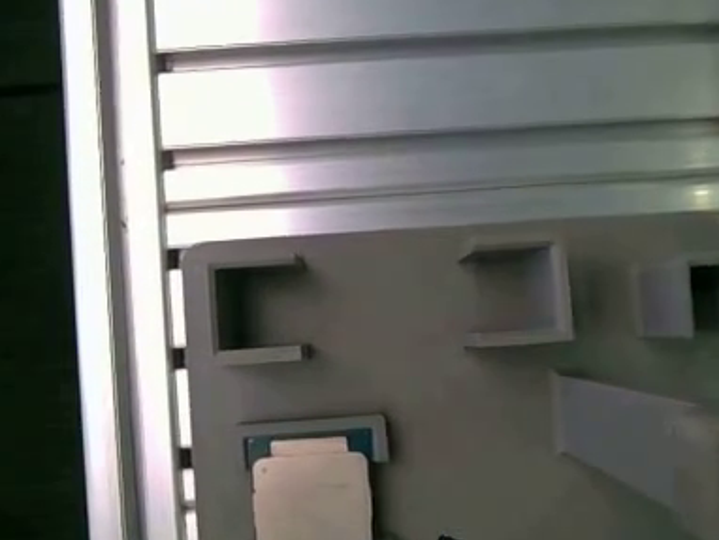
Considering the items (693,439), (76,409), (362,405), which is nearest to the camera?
(693,439)

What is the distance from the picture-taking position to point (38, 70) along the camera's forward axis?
45.77 inches

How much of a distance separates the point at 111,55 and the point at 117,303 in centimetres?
10.1

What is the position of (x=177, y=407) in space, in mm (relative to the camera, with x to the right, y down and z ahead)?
(-72, 55, 298)

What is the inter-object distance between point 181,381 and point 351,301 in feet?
0.25

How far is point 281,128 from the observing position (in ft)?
1.00

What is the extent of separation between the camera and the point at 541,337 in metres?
0.25

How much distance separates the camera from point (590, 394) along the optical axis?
25.1 centimetres

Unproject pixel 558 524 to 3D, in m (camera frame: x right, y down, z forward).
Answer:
(0.078, 0.100, 0.288)

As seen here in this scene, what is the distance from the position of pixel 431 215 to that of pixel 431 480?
10.6 cm

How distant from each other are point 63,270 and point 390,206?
0.95 meters

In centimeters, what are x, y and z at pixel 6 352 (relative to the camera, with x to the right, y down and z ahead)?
(-53.1, 12.5, 112.6)

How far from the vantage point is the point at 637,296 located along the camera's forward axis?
0.959 ft

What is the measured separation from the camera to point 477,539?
0.29 meters

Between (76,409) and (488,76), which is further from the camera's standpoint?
(76,409)

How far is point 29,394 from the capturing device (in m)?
1.12

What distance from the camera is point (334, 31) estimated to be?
1.012 feet

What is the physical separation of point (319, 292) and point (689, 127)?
0.17 m

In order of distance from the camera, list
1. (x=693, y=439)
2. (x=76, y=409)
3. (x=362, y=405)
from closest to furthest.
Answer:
(x=693, y=439)
(x=362, y=405)
(x=76, y=409)

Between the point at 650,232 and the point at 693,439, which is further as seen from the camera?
the point at 650,232

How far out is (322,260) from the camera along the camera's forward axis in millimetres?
296

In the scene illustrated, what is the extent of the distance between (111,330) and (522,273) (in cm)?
16.5
